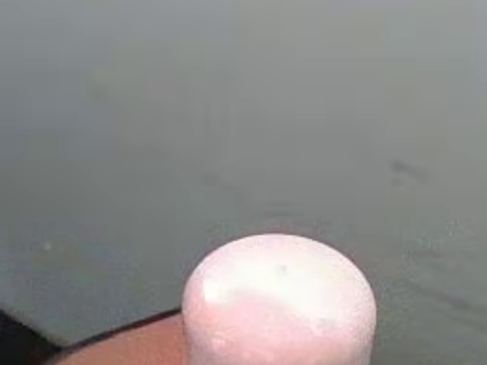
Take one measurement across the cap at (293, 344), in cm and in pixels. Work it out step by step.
Actual size: about 3.1 cm
Endpoints: (187, 344), (371, 344)
Apparent size = 371 - 187 = 184 px
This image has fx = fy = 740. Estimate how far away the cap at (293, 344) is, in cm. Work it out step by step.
Distance = focal length * actual size / apparent size = 740 * 3.1 / 184 = 12.5 cm
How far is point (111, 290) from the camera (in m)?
0.534
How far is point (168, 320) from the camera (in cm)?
37.1
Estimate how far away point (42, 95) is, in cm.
53.6
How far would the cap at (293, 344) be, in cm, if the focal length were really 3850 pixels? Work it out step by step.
Distance = focal length * actual size / apparent size = 3850 * 3.1 / 184 = 64.9 cm
